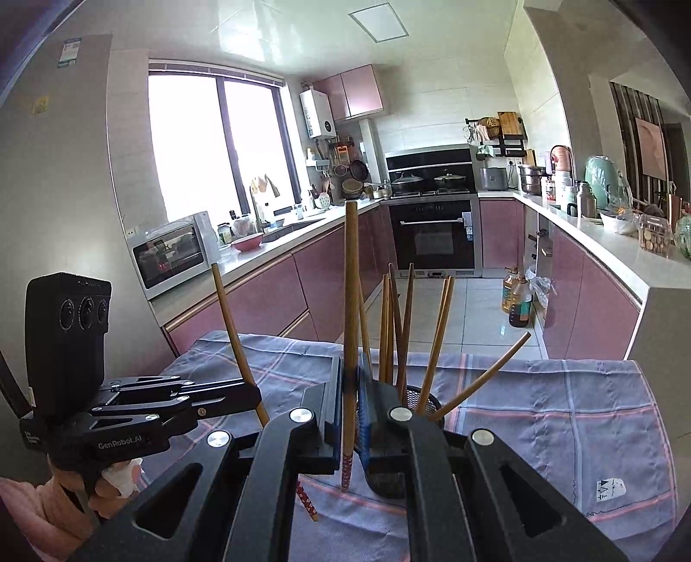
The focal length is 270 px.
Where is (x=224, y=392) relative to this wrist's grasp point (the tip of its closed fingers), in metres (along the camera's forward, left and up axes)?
(0.013, 0.075, -0.020)

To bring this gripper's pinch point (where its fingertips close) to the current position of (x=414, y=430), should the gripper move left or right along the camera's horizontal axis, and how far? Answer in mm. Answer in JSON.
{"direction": "right", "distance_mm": 19}

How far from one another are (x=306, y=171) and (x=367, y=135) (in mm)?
882

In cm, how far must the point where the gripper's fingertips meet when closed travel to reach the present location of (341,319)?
162.0

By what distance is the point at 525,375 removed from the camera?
310 millimetres

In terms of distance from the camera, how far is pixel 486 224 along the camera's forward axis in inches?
79.04

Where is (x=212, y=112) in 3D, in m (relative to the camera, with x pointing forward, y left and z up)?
(1.396, 0.981, 1.371)

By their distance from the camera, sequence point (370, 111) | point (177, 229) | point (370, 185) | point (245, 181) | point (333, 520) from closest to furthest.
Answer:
point (333, 520) < point (177, 229) < point (245, 181) < point (370, 111) < point (370, 185)

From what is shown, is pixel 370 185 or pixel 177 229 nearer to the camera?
pixel 177 229

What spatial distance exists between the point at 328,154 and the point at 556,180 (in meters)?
2.165

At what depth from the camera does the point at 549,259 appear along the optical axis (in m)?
1.241

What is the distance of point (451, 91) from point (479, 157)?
0.791 m

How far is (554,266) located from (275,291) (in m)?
1.358

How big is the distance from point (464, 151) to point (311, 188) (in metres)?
1.563

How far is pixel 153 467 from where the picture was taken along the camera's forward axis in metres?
0.268

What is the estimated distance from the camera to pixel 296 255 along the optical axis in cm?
130.2

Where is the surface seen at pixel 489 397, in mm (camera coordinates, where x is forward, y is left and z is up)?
(304, -194, -131)

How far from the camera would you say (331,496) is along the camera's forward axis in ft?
0.773

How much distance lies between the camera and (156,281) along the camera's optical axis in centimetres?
82.1

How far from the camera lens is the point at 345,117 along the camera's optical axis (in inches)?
91.08

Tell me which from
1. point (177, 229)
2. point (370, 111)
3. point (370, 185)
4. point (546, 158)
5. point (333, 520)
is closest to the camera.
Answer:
point (333, 520)

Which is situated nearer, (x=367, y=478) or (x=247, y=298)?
(x=367, y=478)

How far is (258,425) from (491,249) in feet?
7.693

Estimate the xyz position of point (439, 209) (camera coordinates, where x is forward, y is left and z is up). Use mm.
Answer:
(2142, -823, 790)

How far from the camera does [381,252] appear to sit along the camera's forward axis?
245.1 cm

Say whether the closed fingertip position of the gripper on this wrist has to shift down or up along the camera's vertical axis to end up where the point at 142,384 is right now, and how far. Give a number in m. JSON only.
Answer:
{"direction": "down", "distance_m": 0.028}

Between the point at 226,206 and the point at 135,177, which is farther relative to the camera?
the point at 226,206
